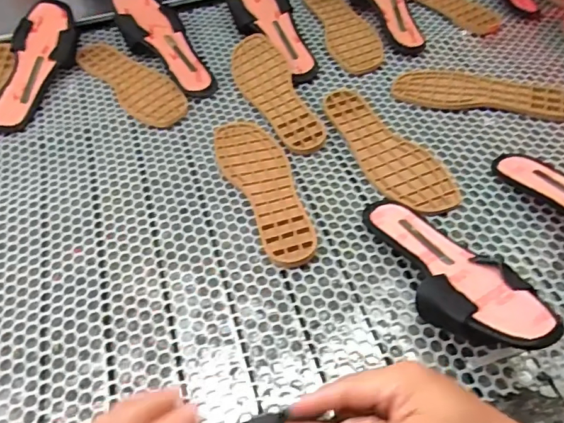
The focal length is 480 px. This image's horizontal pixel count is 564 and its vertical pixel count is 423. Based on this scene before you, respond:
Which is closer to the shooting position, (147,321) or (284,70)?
(147,321)

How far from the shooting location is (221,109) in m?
0.727

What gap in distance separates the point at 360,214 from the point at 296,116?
0.192 meters

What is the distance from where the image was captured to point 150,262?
1.817 feet

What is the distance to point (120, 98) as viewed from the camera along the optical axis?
2.419ft

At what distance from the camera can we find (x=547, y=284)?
513 millimetres

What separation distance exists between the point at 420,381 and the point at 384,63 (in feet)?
1.970

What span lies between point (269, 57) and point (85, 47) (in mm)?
321

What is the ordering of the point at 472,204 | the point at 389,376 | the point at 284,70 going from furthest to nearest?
the point at 284,70 → the point at 472,204 → the point at 389,376

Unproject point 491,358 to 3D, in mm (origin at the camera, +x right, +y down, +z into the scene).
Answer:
(203, 142, 461)

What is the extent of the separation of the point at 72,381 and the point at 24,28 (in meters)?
0.598

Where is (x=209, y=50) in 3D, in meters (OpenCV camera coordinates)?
(-0.125, -0.277, 0.820)

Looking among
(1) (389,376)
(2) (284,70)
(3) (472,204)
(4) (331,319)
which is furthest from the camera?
(2) (284,70)

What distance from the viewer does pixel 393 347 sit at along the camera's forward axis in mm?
477

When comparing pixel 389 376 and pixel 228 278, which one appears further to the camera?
pixel 228 278

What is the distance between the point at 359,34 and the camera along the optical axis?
0.815 metres

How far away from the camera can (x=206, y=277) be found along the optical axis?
534 mm

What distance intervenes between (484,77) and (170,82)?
48.9 cm

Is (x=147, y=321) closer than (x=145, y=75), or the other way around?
(x=147, y=321)

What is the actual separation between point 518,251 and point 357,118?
28.3cm

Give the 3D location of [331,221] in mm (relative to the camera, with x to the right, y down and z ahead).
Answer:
(60, 13, 583)

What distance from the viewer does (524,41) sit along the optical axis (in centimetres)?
79.4

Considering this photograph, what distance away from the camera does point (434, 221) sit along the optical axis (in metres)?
0.576
